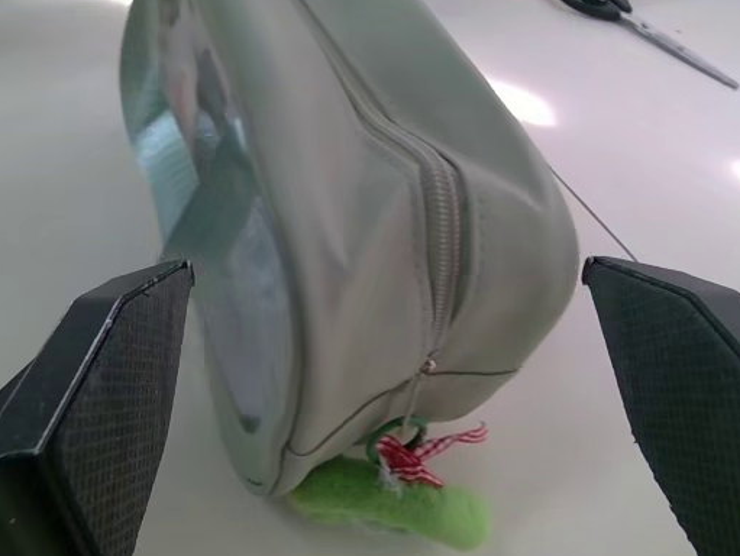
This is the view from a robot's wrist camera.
- If I'm looking through this camera, how far away is the spot at column 417, row 235? Report lengths in inches. A rough figure will do.
= 5
- the depth at the spot at column 165, row 369? Report lengths in inches. A rough figure will do.
= 3
- Tell me the distance from the camera to the spot at column 420, row 118. Report lengths in inches. A rough figure will do.
= 6
- For this image, determine the depth of the spot at column 425, row 329. Report lengths in inches. A rough figure will do.
= 6
- What distance is the spot at column 154, row 471 from the camera at? Report lengths in inches. A rough figure will do.
= 3
- How much distance lies between the spot at column 420, row 118 and the spot at column 165, row 369, point to point? Report lengths in inches. A rough figure will do.
= 4
